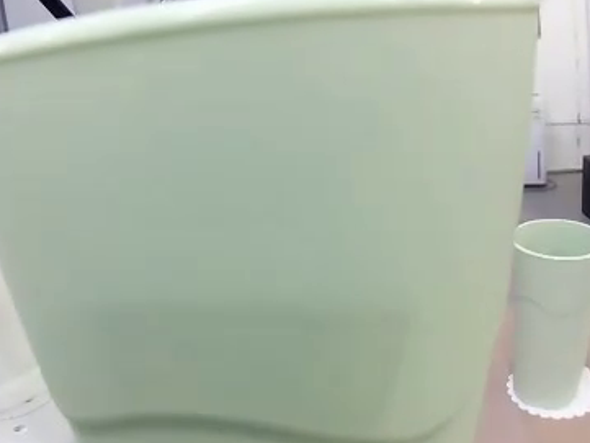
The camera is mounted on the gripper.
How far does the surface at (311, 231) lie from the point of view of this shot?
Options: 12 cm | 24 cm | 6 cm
6 cm

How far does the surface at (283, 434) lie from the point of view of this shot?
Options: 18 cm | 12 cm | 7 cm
7 cm

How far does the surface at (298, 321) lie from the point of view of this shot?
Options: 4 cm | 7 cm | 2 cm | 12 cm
7 cm

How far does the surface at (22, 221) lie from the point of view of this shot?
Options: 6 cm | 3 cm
6 cm

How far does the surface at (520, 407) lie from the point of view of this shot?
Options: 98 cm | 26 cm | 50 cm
50 cm

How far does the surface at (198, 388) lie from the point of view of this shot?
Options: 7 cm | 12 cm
7 cm

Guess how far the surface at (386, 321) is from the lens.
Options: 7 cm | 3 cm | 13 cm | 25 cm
7 cm

